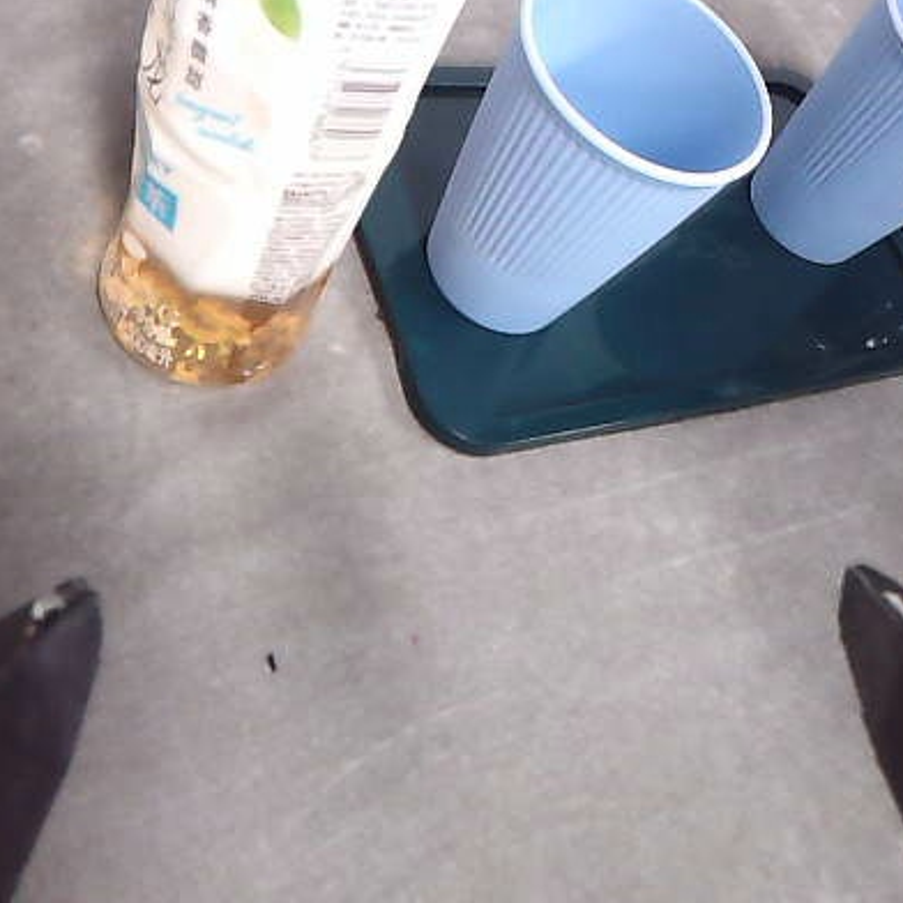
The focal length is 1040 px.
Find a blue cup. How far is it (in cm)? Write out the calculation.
Pixel: (623, 109)
Edge pixels: (476, 112), (703, 204)
Size in the image = sqrt((703 - 476)^2 + (204 - 112)^2) = 245 px
Real size ≈ 7.8 cm
Depth = focal length * real size / size in the image = 1040 * 7.8 / 245 = 33.1 cm
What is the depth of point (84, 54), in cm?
37.5
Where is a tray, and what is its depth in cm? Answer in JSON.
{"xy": [719, 325], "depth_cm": 43.6}
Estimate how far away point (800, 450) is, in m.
0.426
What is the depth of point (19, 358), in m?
0.316
